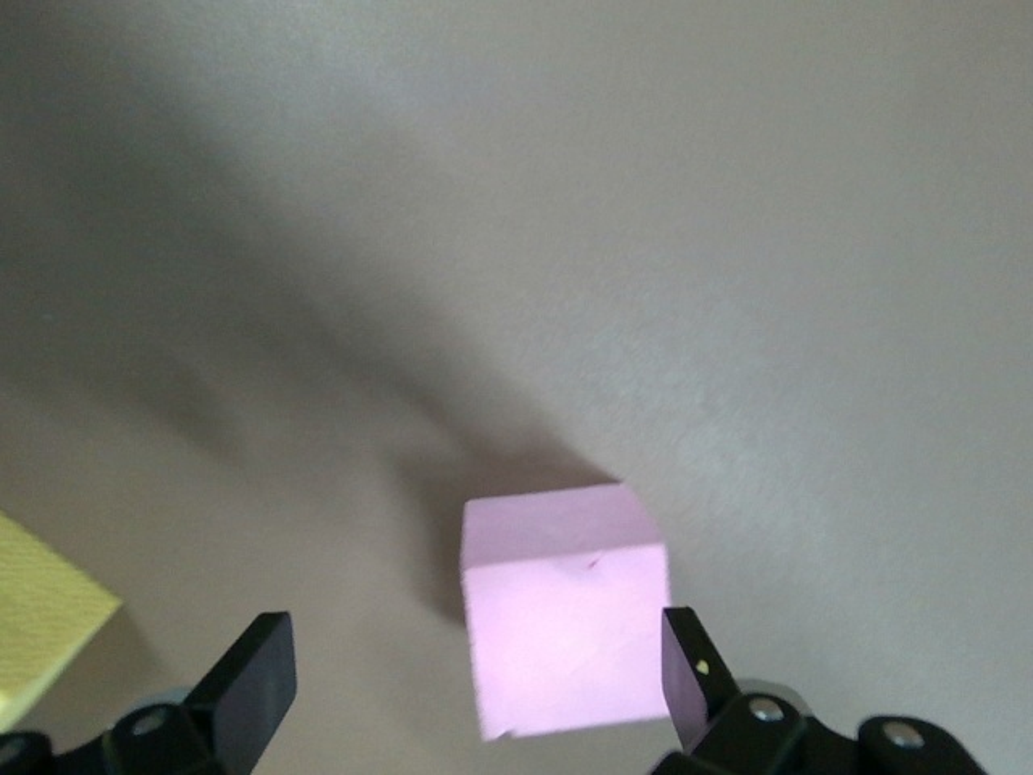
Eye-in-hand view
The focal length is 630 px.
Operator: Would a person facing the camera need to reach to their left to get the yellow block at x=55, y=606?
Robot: No
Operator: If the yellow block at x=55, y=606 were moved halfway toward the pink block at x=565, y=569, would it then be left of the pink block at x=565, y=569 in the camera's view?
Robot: Yes
